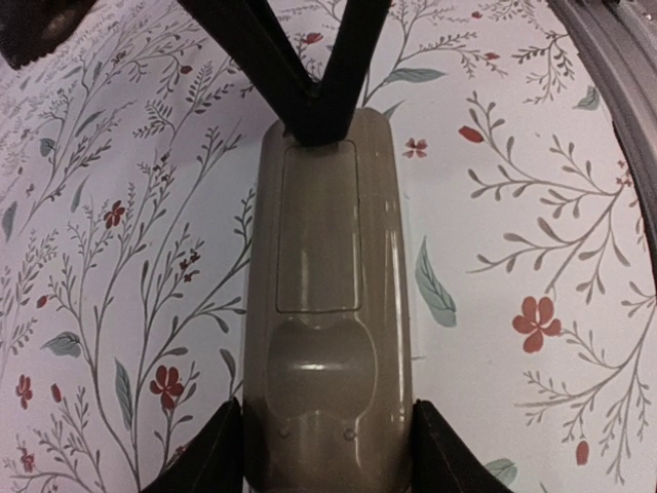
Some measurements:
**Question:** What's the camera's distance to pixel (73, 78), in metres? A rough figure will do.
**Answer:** about 0.23 metres

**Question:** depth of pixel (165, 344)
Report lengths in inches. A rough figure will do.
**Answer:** about 5 inches

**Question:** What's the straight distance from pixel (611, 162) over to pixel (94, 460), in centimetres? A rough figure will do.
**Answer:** about 25 centimetres

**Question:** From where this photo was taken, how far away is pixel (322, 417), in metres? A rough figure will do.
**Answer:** about 0.08 metres

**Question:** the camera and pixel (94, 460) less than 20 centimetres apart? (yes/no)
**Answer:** yes

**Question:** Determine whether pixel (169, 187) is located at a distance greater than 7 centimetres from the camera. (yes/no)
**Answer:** yes

